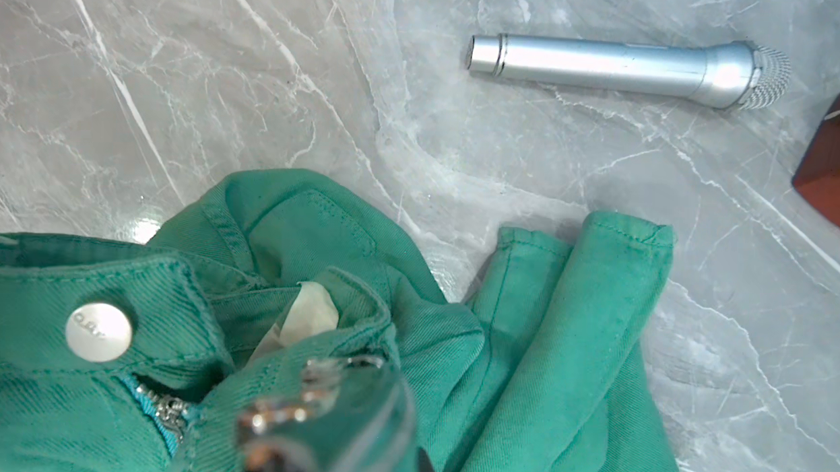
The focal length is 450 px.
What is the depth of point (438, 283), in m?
0.344
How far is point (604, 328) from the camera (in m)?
0.285
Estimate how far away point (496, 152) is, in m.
0.363
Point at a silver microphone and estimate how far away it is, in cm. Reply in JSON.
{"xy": [628, 70], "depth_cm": 34.7}
